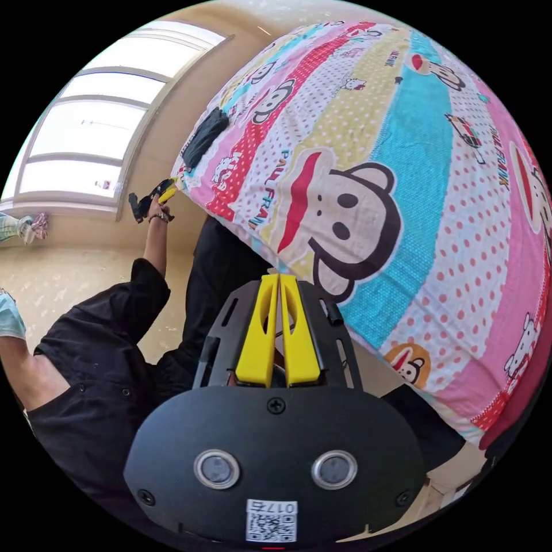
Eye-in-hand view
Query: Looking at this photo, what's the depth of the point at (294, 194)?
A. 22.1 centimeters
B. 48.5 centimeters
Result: A. 22.1 centimeters
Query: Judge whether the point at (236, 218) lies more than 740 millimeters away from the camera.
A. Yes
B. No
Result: B. No
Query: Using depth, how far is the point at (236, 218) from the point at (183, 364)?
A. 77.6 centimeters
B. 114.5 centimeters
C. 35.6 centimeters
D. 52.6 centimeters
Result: C. 35.6 centimeters
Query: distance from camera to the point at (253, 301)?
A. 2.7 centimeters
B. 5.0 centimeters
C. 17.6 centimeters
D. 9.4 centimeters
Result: D. 9.4 centimeters
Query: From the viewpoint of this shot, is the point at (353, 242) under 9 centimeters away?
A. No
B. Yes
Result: A. No
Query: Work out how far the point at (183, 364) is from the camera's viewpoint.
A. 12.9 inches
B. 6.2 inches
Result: A. 12.9 inches
